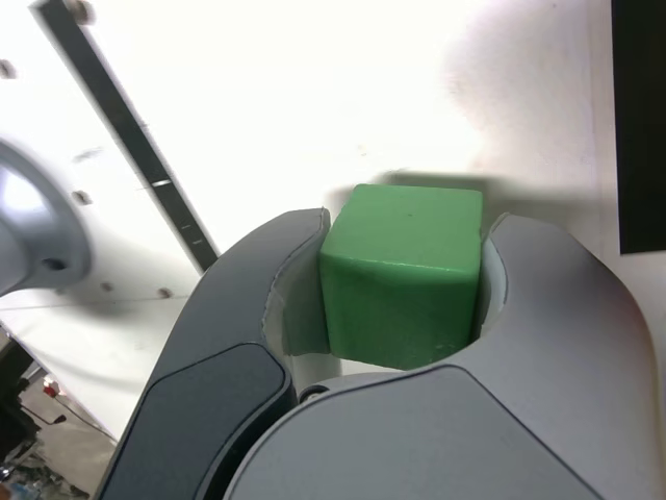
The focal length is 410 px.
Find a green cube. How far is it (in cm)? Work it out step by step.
Position in the image: (403, 272)
Opposite edges: (320, 273), (479, 281)
Size in the image = sqrt((479 - 320)**2 + (281 - 273)**2) = 159 px
True size ~ 3.8 cm
Depth = focal length * true size / size in the image = 410 * 3.8 / 159 = 9.8 cm
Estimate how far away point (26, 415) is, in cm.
192.6
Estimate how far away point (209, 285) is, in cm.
9.0
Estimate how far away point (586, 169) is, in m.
0.125
